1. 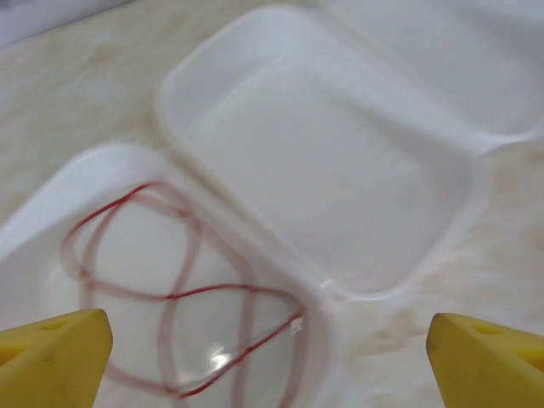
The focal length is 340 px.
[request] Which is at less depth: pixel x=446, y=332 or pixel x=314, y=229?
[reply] pixel x=446, y=332
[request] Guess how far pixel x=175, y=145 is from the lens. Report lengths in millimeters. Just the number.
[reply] 323
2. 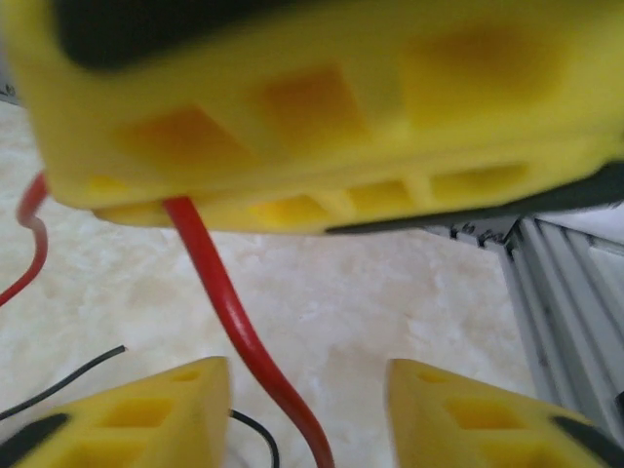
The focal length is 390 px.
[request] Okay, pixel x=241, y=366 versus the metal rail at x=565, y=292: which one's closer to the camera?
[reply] pixel x=241, y=366
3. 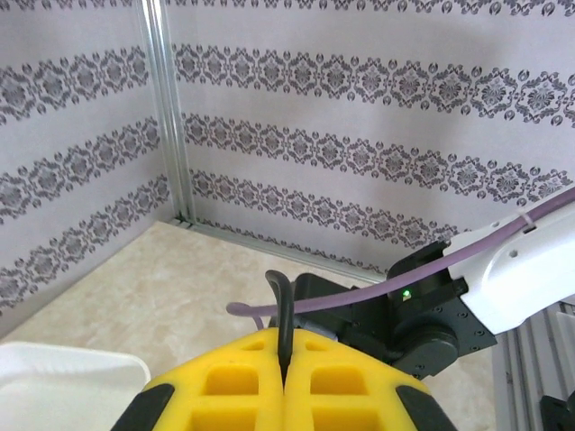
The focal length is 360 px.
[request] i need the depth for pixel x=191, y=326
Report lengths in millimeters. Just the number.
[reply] 569
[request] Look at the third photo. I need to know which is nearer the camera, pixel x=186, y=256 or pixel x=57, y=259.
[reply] pixel x=57, y=259
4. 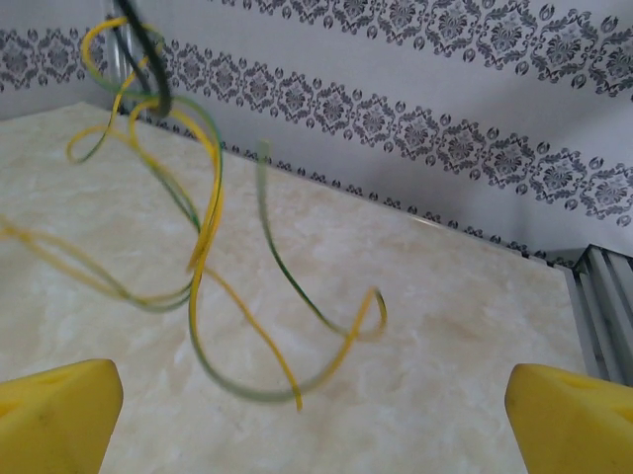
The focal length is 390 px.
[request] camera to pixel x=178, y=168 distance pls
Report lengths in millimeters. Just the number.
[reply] 473
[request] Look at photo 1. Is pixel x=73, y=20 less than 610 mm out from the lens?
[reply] yes
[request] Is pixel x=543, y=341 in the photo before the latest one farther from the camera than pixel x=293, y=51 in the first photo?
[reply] yes
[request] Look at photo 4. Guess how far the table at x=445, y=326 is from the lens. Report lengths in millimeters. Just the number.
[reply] 324
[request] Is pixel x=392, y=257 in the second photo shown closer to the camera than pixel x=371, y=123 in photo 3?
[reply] yes
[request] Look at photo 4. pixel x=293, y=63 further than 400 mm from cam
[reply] yes
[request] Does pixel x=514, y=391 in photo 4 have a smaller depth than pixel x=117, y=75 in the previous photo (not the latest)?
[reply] yes
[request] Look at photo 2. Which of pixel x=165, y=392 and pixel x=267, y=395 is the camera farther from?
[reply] pixel x=267, y=395
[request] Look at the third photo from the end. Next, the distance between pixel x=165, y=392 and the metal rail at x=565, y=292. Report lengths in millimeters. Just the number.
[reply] 361
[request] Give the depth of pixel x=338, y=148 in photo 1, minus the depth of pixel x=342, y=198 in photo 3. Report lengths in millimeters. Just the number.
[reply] -389
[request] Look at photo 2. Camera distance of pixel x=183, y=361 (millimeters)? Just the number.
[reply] 208
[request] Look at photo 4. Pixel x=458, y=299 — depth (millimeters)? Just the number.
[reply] 356
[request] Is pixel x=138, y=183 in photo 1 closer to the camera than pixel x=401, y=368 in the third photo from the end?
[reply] no
